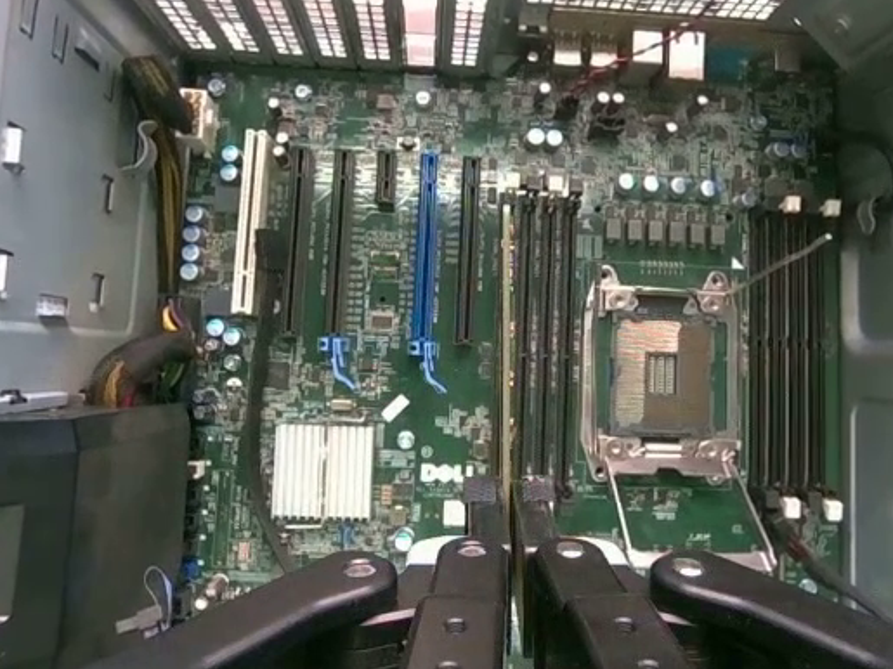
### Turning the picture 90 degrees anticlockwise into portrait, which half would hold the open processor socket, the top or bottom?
Top.

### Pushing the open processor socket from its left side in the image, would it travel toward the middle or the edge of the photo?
The edge.

